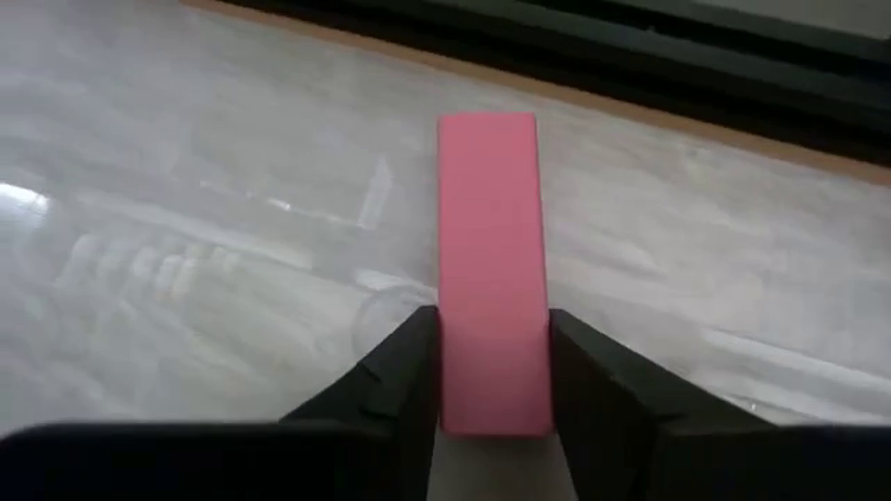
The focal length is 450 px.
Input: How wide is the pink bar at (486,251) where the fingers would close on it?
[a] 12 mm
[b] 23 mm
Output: b
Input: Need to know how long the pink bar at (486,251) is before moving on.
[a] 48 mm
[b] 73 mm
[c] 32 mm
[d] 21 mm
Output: b
